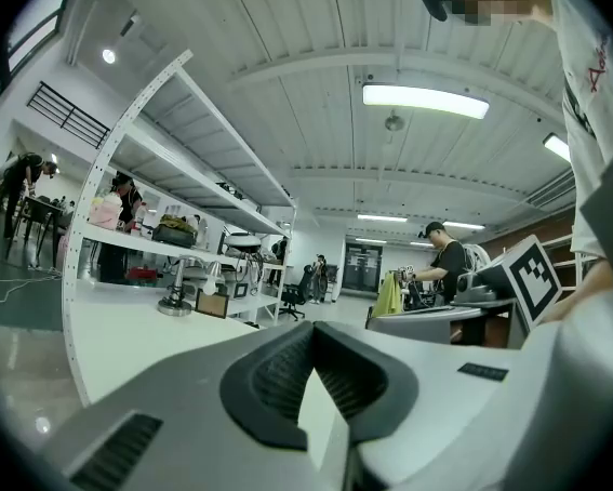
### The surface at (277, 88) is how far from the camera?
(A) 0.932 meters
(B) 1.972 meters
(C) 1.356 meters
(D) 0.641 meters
(C) 1.356 meters

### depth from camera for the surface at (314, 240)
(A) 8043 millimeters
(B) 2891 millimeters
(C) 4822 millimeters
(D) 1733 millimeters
(C) 4822 millimeters

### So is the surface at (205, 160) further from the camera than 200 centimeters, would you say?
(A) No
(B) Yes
(A) No

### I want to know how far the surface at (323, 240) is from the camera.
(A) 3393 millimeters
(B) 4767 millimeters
(B) 4767 millimeters

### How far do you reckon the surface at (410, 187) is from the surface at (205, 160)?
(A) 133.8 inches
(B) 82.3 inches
(A) 133.8 inches

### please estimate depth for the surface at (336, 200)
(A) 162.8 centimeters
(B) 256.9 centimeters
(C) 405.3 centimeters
(C) 405.3 centimeters

